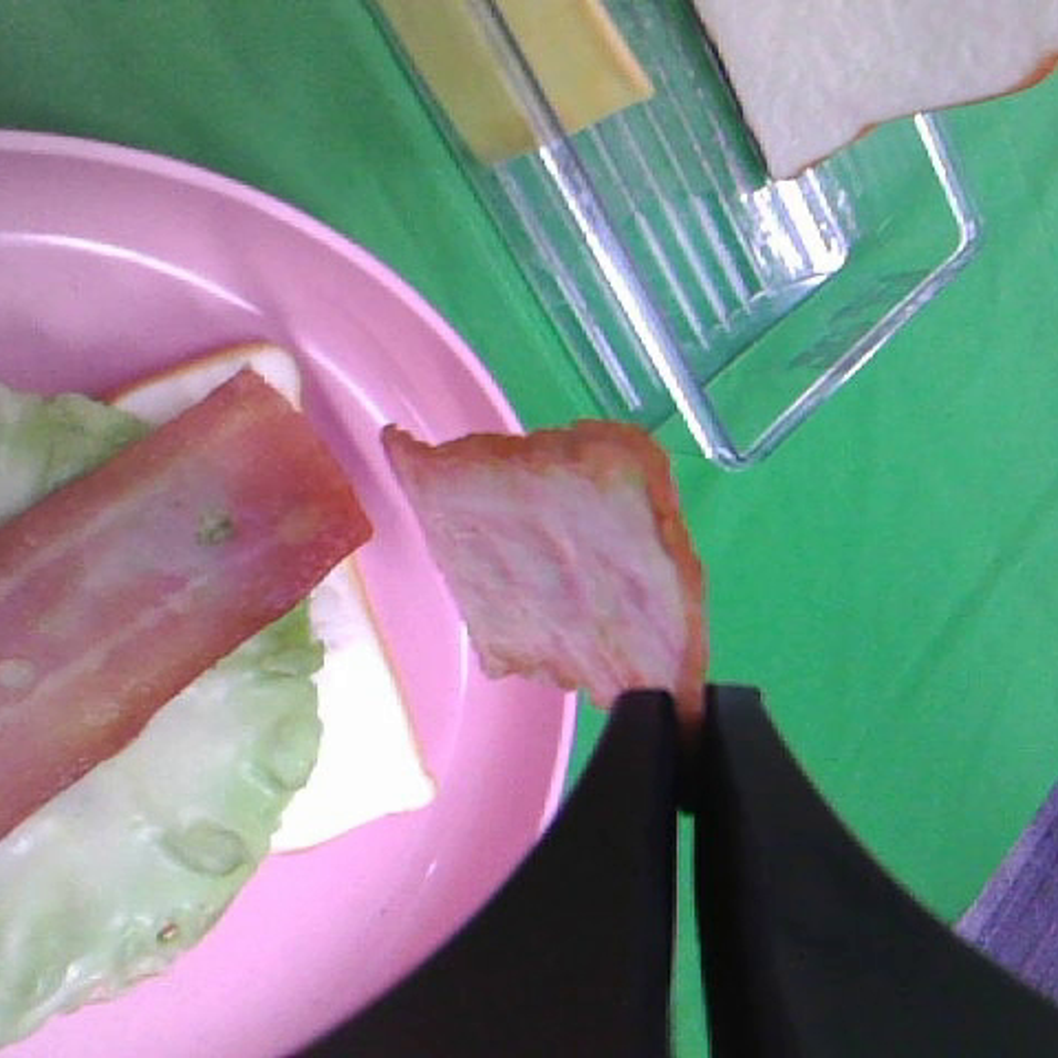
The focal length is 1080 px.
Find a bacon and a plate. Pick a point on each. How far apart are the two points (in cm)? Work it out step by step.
Bacon: pixel (157, 560), depth ≈ 20.1 cm
Plate: pixel (126, 263), depth ≈ 21.8 cm
Gap in the image plane ≈ 6.0 cm
Depth gap = 21.8 − 20.1 = 1.7 cm
Total distance = √(gap in the image plane² + depth gap²) = √(6.0² + 1.7²) = 6.2 cm
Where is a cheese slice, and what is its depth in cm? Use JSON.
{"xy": [587, 71], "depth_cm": 22.7}
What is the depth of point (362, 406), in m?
0.248
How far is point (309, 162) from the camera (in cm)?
25.8
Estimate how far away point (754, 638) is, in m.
0.342
